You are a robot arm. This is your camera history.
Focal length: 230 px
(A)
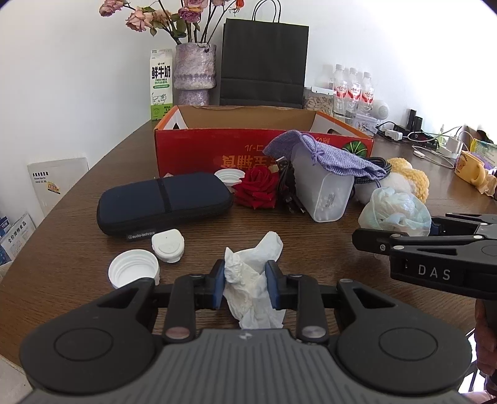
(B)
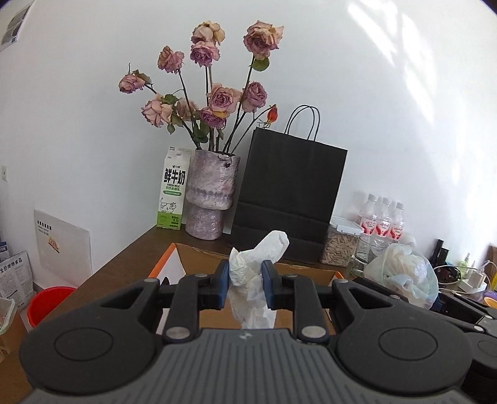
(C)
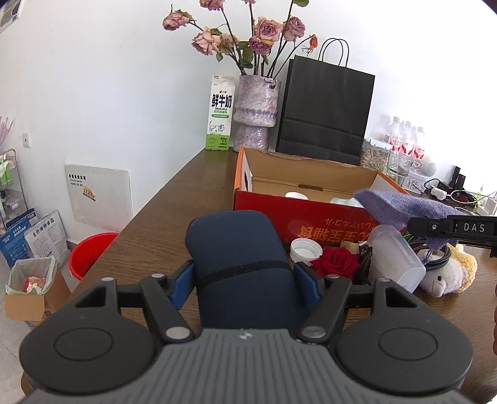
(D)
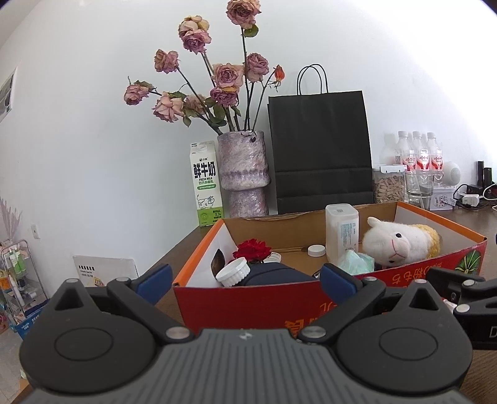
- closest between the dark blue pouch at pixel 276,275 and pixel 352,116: the dark blue pouch at pixel 276,275
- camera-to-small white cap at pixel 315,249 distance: 37.0 centimetres
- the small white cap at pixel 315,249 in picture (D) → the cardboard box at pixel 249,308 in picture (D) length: 22.9 centimetres
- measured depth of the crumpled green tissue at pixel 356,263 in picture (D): 20.5 centimetres
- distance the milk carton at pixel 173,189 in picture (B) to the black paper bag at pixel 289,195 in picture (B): 32.1 centimetres
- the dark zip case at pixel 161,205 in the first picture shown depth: 20.9 centimetres
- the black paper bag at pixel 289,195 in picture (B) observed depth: 60.5 centimetres
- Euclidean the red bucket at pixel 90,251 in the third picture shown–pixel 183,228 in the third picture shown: 87.7 centimetres
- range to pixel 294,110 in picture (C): 62.2 centimetres
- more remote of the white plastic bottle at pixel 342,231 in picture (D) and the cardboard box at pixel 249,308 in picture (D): the white plastic bottle
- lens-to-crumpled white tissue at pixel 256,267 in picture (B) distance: 14.8 centimetres
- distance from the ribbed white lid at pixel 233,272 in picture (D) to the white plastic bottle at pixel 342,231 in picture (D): 15.5 centimetres
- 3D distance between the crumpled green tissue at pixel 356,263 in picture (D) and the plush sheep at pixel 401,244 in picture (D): 5.1 centimetres
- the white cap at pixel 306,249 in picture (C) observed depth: 28.1 centimetres
